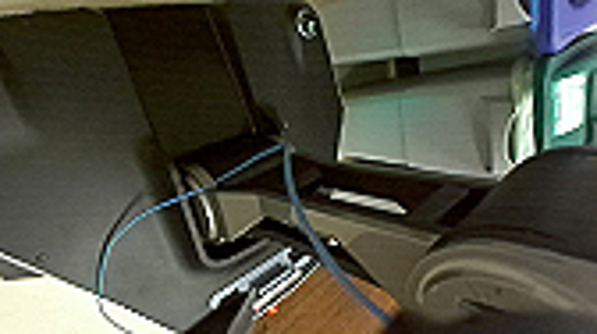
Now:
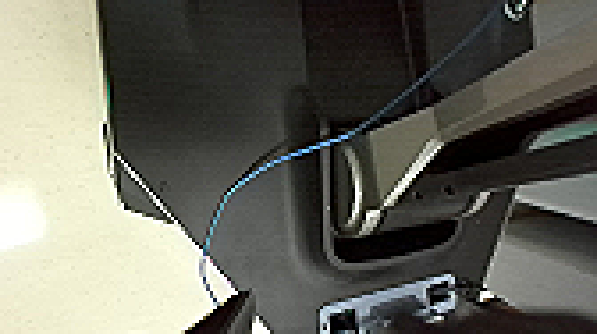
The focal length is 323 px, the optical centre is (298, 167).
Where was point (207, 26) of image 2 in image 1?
[41, 107]
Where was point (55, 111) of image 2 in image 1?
out of view
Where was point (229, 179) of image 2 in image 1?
[103, 231]
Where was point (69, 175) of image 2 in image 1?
out of view
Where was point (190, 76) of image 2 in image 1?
[37, 156]
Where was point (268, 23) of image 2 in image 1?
[101, 91]
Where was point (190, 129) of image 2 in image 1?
[52, 202]
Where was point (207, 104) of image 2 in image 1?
[63, 176]
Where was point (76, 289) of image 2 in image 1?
out of view
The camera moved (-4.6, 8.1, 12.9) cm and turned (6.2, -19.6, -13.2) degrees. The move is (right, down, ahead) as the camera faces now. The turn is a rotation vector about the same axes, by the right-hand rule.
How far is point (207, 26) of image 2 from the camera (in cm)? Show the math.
Same point in image 1: (41, 107)
Lens distortion: small
Without the rotation = (41, 107) rotated by (-6.2, 19.6, 13.2) degrees = (202, 114)
Disparity in y = 114 - 26 = 88 px
Pixels from centre = 114 - 167 = -53 px
Depth = (focal length * move down - pixels from centre * move ahead) / disparity = (323 * 8.1 - (-53) * 12.9) / 88 = (2616.3 - (-683.7)) / 88 = 3300 / 88 = 37.5 cm
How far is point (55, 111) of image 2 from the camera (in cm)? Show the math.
Same point in image 1: out of view, so can't triangulate
Depth: about 58.0 cm
